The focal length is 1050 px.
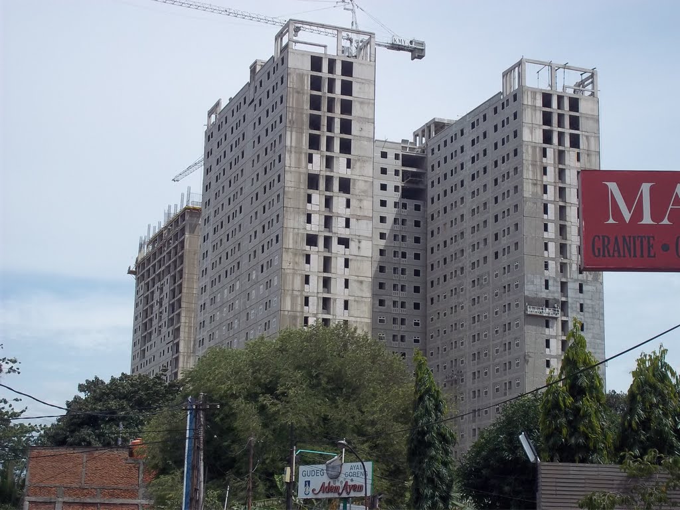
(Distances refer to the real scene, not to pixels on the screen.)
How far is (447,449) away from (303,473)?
33.7 feet

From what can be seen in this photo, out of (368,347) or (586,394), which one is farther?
(368,347)

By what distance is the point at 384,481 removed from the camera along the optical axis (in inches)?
2618

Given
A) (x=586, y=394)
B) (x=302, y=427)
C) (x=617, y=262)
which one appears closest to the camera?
(x=617, y=262)

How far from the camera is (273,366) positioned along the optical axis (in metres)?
71.2

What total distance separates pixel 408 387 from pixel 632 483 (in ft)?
128

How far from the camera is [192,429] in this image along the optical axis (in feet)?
157

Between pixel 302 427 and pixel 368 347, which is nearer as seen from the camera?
pixel 302 427

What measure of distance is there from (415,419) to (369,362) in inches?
771

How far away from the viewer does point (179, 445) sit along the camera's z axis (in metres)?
68.7

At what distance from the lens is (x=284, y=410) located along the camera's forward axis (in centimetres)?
6731

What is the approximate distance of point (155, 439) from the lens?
69562 millimetres

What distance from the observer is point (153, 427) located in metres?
71.6

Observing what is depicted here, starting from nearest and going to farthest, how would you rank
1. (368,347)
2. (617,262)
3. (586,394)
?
(617,262) < (586,394) < (368,347)

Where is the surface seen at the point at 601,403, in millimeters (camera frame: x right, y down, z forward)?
(13570, 7707, 54625)

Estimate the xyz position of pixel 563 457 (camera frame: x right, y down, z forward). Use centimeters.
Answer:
(1139, 1031, 5362)

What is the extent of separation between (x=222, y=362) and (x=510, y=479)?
20.7m

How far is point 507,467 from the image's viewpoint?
70.1 m

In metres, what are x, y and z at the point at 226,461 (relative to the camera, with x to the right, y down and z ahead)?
(-7.56, 13.68, 69.81)

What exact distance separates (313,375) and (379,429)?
6.08 m

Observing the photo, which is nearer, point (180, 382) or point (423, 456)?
point (423, 456)

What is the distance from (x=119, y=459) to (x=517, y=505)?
27.3 metres

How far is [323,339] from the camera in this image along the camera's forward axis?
241 ft
